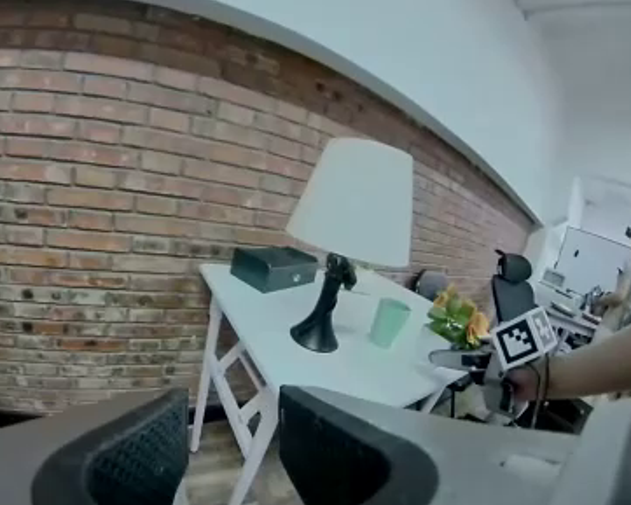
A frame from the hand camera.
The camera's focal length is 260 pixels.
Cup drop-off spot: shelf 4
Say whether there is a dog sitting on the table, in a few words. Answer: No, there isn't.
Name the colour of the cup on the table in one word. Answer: Green
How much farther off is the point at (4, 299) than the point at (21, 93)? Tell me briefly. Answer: 8.1 centimeters, approximately.
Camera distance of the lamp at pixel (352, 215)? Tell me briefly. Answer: Depth: 39.2 centimeters.
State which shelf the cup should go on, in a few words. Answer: Shelf 4
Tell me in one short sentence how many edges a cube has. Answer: A cube has twelve edges.
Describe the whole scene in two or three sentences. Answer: A white table with trestle-style legs stands beside a brick wall, holding a lamp, a dark box, a light green cup and some flowers. On the right, an arm reaches in near a device with a black-and-white square marker, with an office chair behind it. Two dark gripper fingers show at the bottom of the view.
